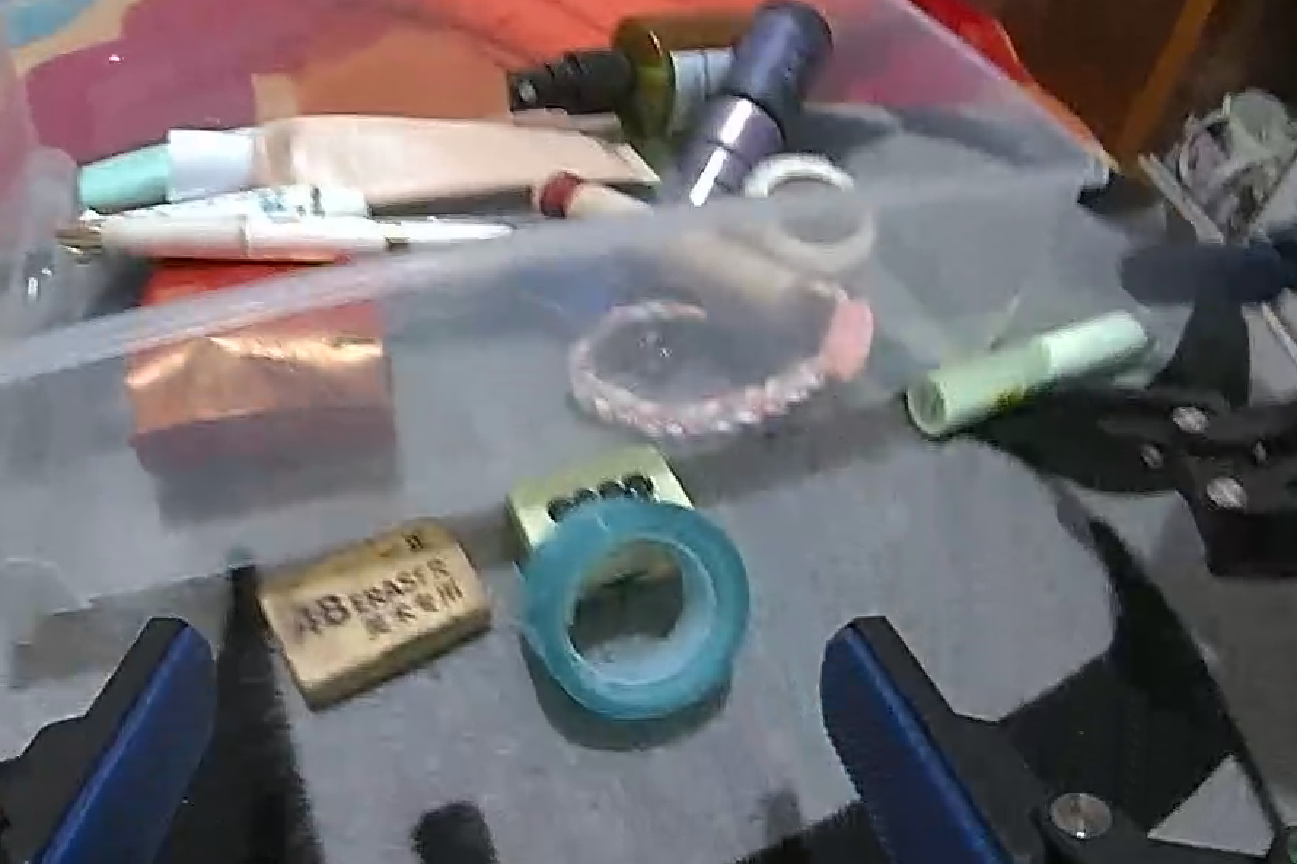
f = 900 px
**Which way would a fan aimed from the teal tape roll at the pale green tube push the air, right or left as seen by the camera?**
right

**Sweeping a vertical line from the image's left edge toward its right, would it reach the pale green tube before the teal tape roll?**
no

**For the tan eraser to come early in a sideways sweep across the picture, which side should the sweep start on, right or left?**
left

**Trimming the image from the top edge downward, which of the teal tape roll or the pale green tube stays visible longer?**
the teal tape roll

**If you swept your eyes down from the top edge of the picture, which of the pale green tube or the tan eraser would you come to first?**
the pale green tube

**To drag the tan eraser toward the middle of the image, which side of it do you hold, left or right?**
right

